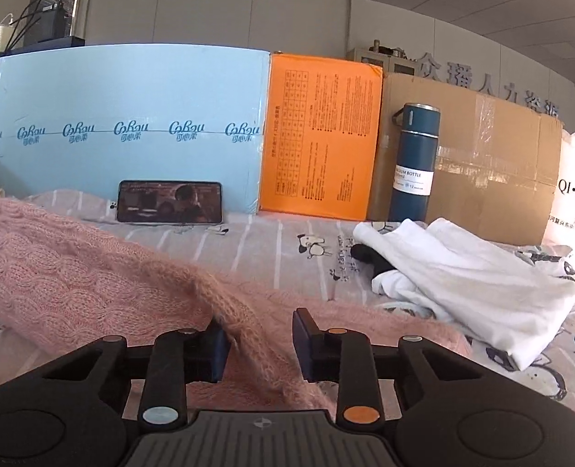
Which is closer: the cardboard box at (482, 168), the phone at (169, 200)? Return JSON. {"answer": "phone"}
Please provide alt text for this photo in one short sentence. A black gripper is positioned before a pink textured cloth on a patterned surface, with boxes and a bottle behind it.
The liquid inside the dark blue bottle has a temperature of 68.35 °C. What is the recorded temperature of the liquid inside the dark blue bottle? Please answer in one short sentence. The liquid inside the dark blue bottle is recorded at 68.35 °C.
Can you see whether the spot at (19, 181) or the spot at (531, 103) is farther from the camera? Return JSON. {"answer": "spot at (531, 103)"}
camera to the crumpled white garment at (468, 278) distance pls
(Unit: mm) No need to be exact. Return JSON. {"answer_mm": 329}
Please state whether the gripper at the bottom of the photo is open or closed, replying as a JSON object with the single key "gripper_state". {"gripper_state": "open"}
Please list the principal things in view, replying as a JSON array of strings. ["black gripper", "pink textured cloth", "white cloth", "dark blue bottle", "light blue box or panel with printed lettering", "orange box or panel", "brown cardboard box", "dark rectangular object with a glossy surface", "surface with a black printed pattern"]
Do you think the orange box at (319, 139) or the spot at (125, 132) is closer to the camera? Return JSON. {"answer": "spot at (125, 132)"}
